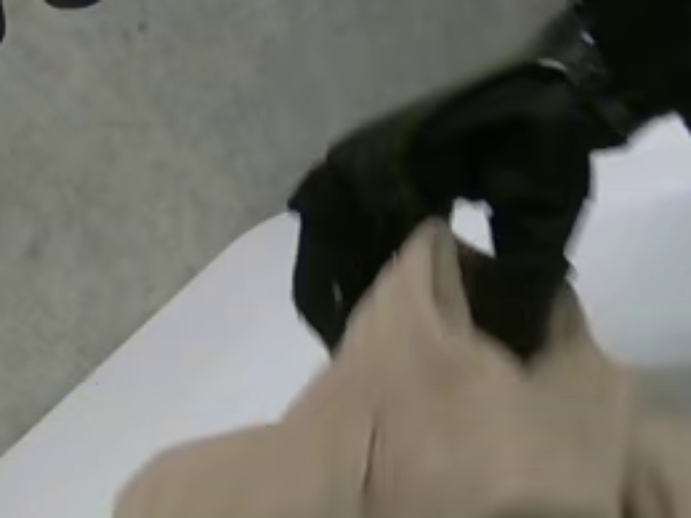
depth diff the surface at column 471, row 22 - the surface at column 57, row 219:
62.5 cm.
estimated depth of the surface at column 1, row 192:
79.3 cm.
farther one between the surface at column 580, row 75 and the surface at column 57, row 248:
The surface at column 57, row 248.
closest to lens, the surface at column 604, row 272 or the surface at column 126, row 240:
The surface at column 604, row 272.
